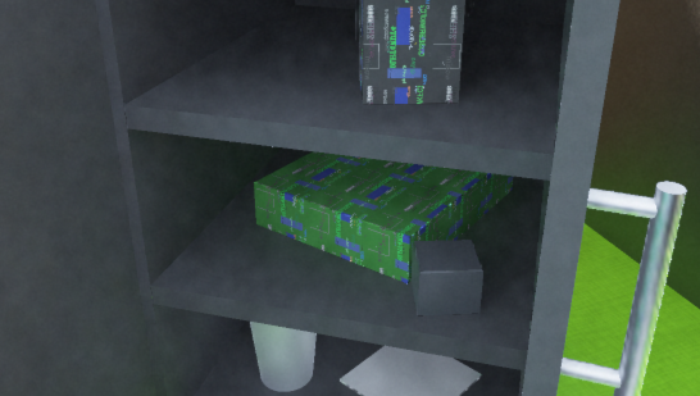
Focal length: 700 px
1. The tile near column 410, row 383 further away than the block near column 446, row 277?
yes
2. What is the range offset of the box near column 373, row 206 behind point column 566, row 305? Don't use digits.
twenty-nine centimetres
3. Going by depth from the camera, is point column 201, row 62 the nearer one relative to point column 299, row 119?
no
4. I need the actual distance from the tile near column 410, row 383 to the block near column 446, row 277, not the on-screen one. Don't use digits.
nineteen centimetres
